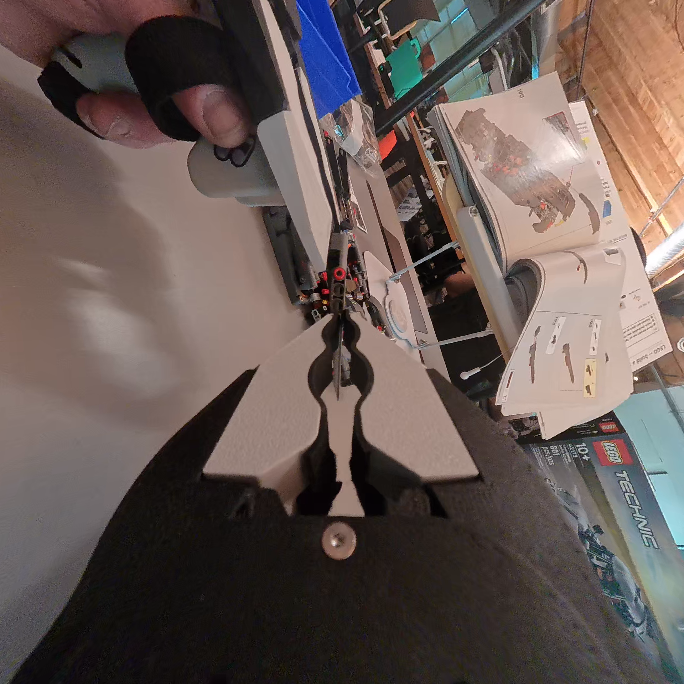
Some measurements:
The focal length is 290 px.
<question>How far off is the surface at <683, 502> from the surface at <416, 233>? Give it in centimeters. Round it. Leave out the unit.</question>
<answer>698</answer>
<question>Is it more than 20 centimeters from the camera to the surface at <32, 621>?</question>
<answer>no</answer>
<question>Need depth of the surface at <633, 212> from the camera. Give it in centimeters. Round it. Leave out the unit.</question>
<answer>485</answer>
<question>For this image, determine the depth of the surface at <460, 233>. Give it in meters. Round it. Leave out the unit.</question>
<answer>0.40</answer>
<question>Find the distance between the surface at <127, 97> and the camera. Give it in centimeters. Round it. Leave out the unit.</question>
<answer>13</answer>
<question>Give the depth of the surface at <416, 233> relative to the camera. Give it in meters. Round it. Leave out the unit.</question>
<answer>2.06</answer>
